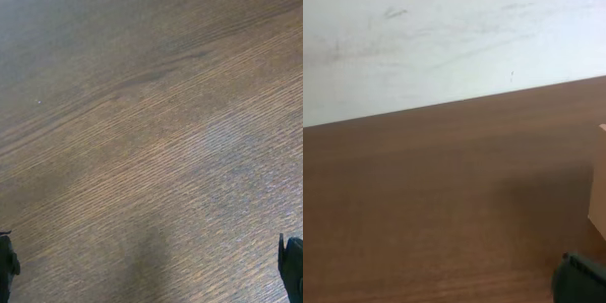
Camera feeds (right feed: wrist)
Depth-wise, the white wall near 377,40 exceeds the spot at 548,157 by 11.8 centimeters.
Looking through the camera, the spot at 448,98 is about 61.8 centimeters away.
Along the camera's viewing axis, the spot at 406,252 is 31.5 centimeters out.
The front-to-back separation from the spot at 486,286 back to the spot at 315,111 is 31.8 centimeters.
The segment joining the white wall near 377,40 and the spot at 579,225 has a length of 41.3 centimeters.
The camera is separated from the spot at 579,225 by 32.8 centimeters.
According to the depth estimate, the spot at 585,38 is 59.1 centimeters from the camera.
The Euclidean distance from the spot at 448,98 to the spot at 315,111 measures 25.1 centimeters.
